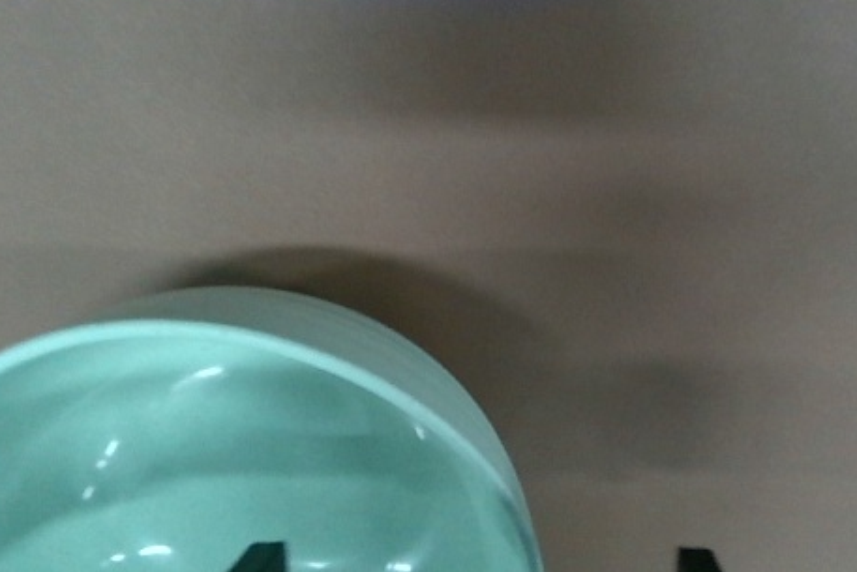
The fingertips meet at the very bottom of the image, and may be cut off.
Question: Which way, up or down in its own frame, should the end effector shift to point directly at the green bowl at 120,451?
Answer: up

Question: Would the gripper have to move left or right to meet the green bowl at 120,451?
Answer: left

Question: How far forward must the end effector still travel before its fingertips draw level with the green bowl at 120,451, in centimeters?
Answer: 2.2

